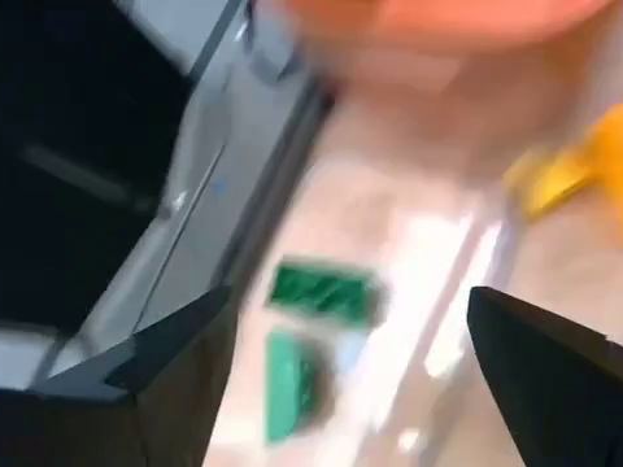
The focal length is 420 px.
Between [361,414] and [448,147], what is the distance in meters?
0.183

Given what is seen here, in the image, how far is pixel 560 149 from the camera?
25.8 cm

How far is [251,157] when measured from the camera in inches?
12.65

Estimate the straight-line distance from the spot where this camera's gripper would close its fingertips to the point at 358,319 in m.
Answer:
0.165

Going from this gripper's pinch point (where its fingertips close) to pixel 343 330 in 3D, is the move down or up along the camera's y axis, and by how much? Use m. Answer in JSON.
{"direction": "down", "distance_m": 0.043}

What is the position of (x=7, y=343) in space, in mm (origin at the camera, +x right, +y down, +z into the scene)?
(-1170, 422, 1612)

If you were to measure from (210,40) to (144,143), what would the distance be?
59.1 centimetres

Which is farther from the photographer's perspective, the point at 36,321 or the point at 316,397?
the point at 36,321

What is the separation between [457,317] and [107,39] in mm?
1310

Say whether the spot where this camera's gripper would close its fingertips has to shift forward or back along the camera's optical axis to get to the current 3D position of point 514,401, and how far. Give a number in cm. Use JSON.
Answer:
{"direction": "back", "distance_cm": 2.3}

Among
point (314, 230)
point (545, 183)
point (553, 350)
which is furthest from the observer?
point (314, 230)

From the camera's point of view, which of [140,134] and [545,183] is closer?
[545,183]

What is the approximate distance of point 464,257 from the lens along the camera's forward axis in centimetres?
26.0

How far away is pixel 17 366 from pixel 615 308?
1893mm

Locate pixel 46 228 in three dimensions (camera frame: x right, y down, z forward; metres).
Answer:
(-0.740, -0.012, 1.174)

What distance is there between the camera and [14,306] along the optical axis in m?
1.205

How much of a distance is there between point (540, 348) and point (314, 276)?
0.665ft

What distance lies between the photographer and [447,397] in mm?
240

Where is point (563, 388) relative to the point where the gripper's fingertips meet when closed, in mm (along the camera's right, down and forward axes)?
(32, 7, -37)

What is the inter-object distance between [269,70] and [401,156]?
0.138 metres

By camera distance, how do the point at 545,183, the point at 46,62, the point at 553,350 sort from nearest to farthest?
the point at 553,350 < the point at 545,183 < the point at 46,62

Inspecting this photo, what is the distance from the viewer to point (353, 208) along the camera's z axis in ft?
0.978

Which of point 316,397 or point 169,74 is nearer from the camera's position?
point 316,397

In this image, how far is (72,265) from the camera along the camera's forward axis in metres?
1.283

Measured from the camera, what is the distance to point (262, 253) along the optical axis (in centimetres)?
30.8

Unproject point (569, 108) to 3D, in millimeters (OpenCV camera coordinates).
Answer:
(164, -80, 263)

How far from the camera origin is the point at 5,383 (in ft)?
5.122
